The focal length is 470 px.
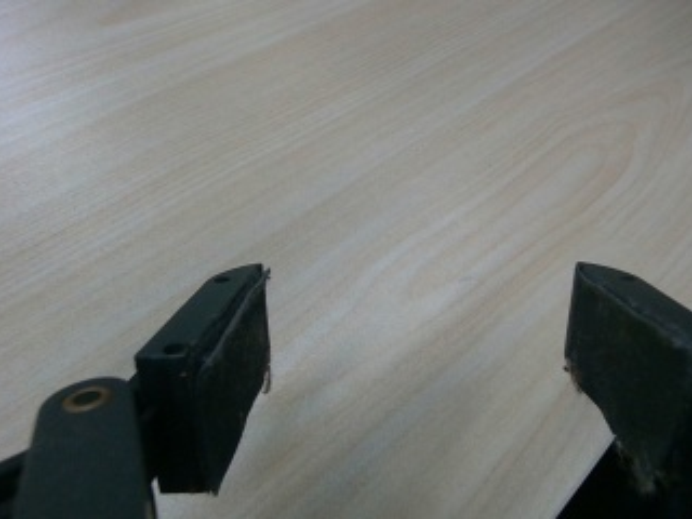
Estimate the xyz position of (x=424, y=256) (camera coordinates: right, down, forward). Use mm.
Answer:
(26, -1, 149)

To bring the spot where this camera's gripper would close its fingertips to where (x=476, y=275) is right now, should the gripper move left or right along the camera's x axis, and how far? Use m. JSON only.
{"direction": "right", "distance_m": 0.023}

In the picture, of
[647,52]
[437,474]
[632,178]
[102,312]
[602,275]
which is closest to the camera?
[602,275]

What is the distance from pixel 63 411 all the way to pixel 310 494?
67 mm

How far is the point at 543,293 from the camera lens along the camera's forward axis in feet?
0.470

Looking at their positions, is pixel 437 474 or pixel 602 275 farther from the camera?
pixel 437 474

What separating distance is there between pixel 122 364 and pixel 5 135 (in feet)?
0.331

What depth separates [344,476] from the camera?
0.374 ft

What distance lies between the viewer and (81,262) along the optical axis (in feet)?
0.473

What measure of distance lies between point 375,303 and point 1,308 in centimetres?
10.3

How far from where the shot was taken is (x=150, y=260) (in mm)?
145

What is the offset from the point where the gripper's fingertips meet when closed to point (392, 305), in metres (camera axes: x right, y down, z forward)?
(-0.005, 0.006, 0.027)

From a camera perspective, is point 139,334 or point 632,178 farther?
point 632,178

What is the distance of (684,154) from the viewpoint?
180 mm

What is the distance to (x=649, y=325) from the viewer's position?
7.1 cm

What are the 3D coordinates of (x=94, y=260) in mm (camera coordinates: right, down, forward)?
(-74, 0, 145)

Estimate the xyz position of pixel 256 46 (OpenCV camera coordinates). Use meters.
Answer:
(-0.038, -0.092, 0.205)

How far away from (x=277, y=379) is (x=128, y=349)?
4.1cm

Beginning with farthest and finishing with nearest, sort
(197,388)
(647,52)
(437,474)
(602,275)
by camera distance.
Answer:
(647,52) → (437,474) → (602,275) → (197,388)

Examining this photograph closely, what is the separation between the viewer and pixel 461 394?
126mm

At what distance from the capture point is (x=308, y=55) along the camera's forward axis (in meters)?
0.203

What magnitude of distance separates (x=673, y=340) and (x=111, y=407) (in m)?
0.079

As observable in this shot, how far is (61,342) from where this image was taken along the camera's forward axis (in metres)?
0.131

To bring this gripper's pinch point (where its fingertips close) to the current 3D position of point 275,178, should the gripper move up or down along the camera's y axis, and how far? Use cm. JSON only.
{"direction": "up", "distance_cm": 3.6}

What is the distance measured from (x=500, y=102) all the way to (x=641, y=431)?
15.3 centimetres

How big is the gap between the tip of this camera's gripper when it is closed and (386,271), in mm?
34

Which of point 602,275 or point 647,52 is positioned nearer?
point 602,275
